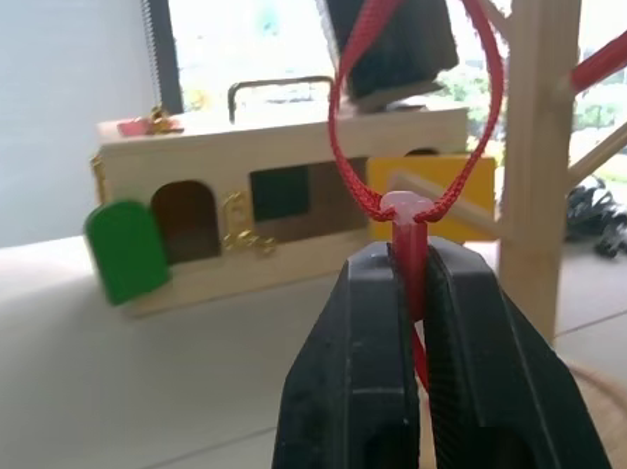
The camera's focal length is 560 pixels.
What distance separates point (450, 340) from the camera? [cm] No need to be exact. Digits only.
7
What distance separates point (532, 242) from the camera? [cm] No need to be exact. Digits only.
25
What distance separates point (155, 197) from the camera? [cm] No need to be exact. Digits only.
41
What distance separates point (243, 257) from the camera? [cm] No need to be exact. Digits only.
44
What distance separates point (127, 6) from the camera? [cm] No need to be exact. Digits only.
74
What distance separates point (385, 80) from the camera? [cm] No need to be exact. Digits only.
48
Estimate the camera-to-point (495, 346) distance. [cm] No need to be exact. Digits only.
7
